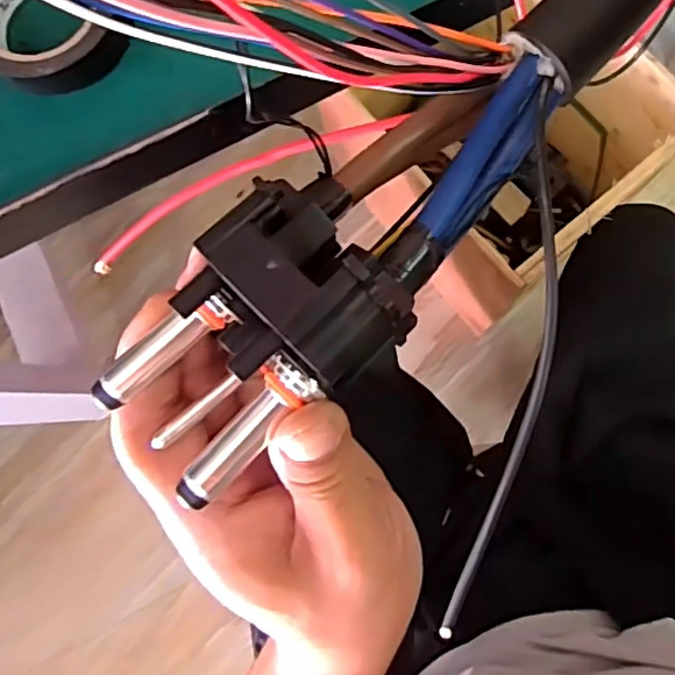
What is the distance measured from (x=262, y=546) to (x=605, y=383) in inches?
14.63

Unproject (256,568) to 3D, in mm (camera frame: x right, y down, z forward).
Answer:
(-21, 66, 210)

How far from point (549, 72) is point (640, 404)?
362mm

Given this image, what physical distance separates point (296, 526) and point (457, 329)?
0.880 m

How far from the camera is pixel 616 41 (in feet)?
0.642

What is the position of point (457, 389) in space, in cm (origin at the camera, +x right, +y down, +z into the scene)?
(21.1, 8.1, 108.7)

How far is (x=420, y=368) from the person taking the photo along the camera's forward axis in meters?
1.078

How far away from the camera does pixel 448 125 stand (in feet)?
0.668

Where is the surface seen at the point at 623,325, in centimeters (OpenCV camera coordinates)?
(25.2, -1.1, 53.6)

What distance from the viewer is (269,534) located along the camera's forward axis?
0.213 metres

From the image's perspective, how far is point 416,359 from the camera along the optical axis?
1.078m

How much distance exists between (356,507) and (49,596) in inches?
43.26

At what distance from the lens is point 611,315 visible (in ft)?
1.834

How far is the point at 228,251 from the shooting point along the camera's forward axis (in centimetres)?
17.2

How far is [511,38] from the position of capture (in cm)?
19.2

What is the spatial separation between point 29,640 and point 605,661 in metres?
1.033

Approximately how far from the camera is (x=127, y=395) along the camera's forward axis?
0.664 ft

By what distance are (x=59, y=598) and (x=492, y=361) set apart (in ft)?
2.535
